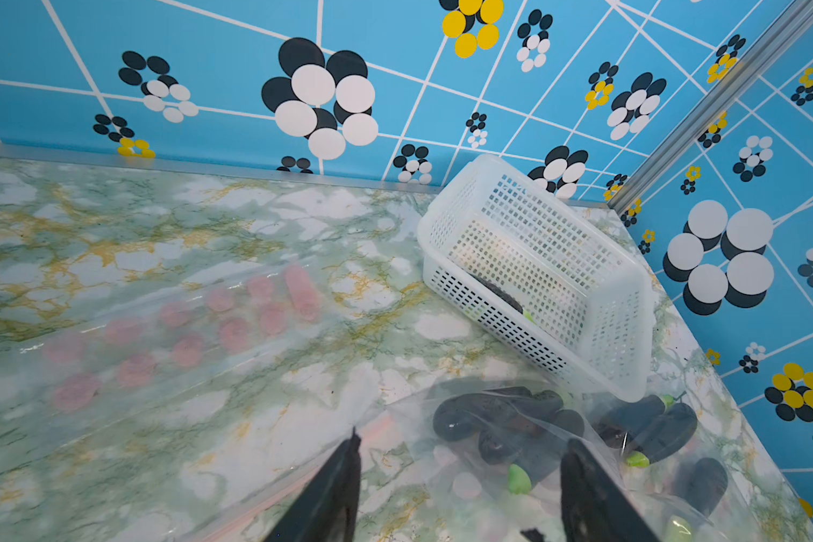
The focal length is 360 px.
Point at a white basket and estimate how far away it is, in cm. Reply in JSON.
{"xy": [497, 230], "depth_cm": 66.8}
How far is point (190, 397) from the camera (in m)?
0.353
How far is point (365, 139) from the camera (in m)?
0.586
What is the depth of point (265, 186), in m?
0.529
